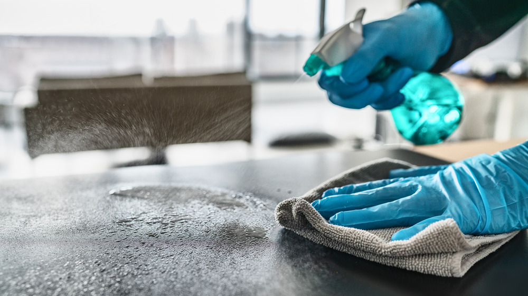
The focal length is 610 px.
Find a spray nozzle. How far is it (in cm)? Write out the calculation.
Location: (336, 46)
Endpoints: (307, 74), (364, 13)
Span in pixels = √((364 − 307)² + (74 − 13)²) = 83 px
Physical span ≈ 10.3 cm
Depth = focal length × physical span / span in pixels = 610 × 10.3 / 83 = 75.7 cm
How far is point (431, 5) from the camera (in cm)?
89.1
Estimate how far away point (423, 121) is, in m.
0.813
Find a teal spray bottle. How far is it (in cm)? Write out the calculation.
Location: (418, 93)
Endpoints: (322, 39), (456, 126)
Span in pixels = √((456 − 322)² + (126 − 39)²) = 160 px
Physical span ≈ 21.4 cm
Depth = focal length × physical span / span in pixels = 610 × 21.4 / 160 = 81.6 cm
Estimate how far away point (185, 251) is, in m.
0.646
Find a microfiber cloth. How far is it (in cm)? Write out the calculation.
Location: (376, 242)
Endpoints: (279, 204), (486, 255)
Span in pixels = √((486 − 279)² + (255 − 204)²) = 213 px
Physical span ≈ 21.9 cm
Depth = focal length × physical span / span in pixels = 610 × 21.9 / 213 = 62.7 cm
